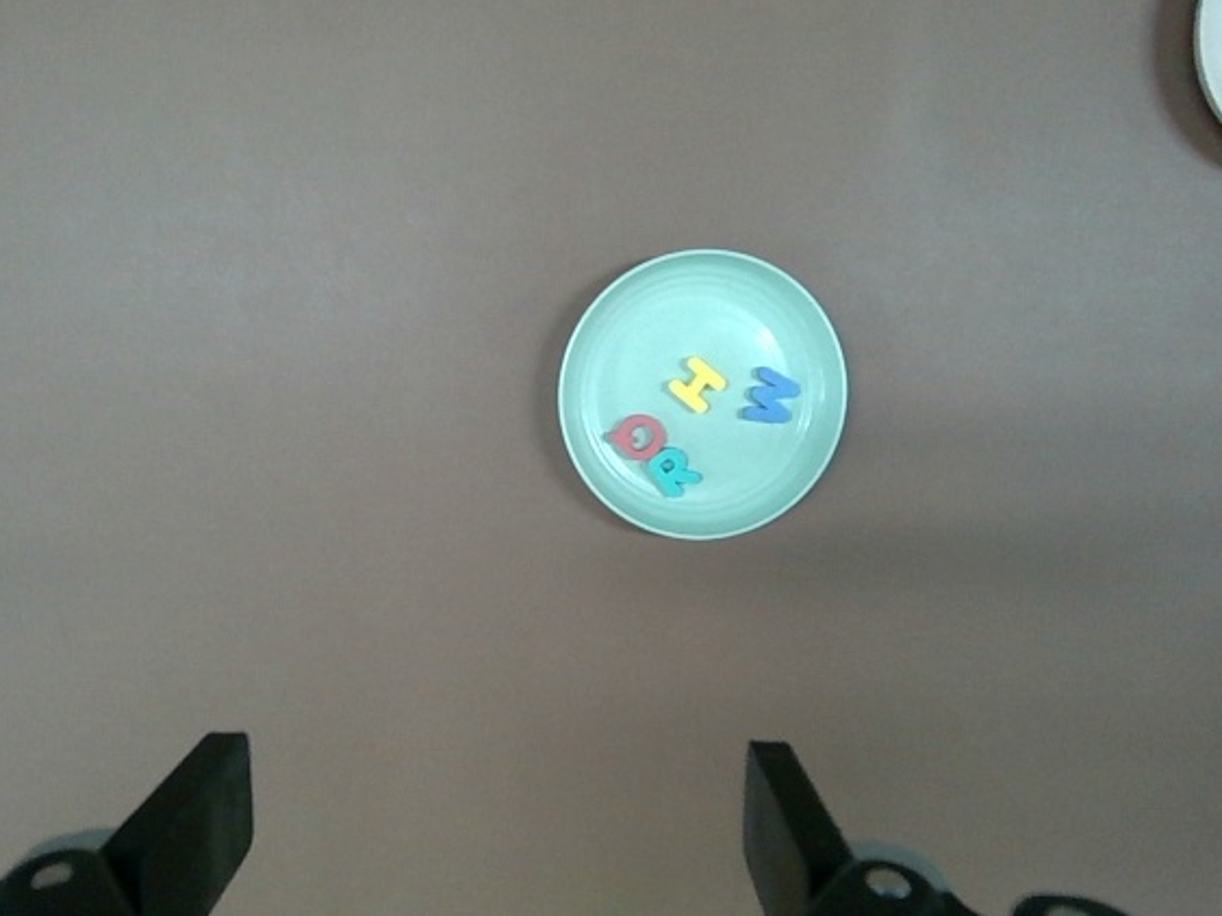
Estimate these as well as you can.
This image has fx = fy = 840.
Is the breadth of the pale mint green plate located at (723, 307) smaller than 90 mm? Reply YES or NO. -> NO
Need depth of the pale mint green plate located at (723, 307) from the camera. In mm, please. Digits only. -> 589
